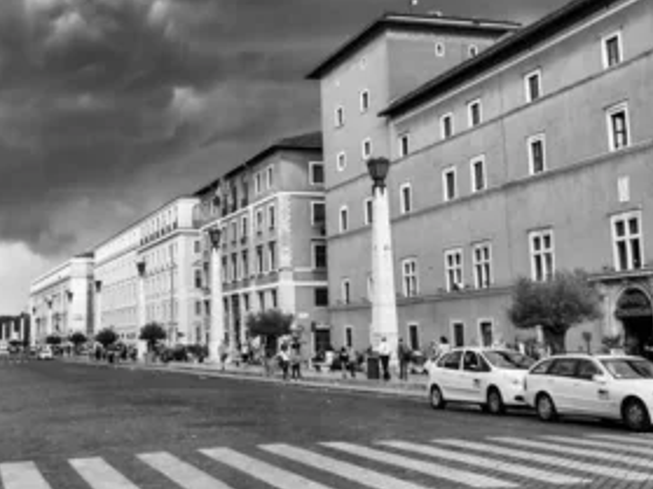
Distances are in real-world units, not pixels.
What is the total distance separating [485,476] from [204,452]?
14.6ft

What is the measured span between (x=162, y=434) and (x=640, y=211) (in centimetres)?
2505

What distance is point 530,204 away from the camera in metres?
42.9

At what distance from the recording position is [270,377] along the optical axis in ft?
146

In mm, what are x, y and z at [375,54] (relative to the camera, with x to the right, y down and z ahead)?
(3057, -12118, 57035)

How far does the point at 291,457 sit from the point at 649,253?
25628mm

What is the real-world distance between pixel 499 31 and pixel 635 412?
44.9m

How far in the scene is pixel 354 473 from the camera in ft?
38.5

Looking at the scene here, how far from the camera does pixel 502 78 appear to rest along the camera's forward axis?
149 feet

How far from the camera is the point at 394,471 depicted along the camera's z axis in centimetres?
1197

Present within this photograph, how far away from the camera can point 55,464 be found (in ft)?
41.5

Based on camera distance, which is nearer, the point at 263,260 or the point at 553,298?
the point at 553,298

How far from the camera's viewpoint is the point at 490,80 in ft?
152

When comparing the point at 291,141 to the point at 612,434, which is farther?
the point at 291,141

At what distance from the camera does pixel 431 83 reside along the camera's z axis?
50779 millimetres

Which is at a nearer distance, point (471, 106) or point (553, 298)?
point (553, 298)

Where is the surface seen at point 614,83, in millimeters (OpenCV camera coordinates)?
(11592, -6621, 37650)

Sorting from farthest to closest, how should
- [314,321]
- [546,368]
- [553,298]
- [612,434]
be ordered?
[314,321] > [553,298] > [546,368] > [612,434]

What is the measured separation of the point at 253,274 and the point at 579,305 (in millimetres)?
49225

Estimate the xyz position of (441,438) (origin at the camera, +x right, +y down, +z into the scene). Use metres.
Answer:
(1.95, 3.37, 16.05)

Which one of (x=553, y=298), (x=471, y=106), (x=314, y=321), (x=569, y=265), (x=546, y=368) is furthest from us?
(x=314, y=321)

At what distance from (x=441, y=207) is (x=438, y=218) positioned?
717mm

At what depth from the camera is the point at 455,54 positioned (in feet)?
189
